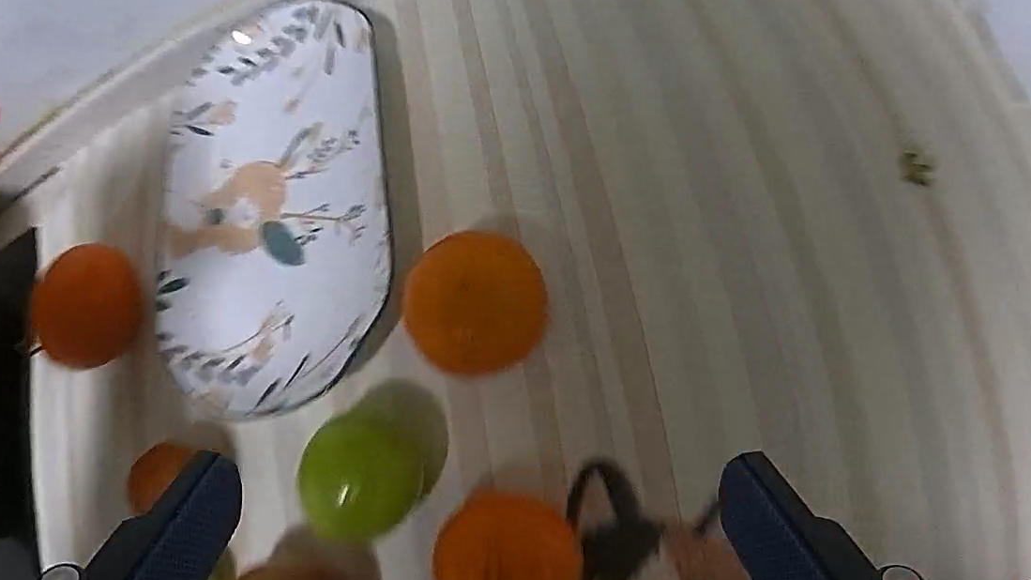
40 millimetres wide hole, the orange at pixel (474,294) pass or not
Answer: no
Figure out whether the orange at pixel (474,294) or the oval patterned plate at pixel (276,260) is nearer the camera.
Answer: the orange
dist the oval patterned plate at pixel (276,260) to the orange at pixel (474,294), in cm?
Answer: 13.6 centimetres
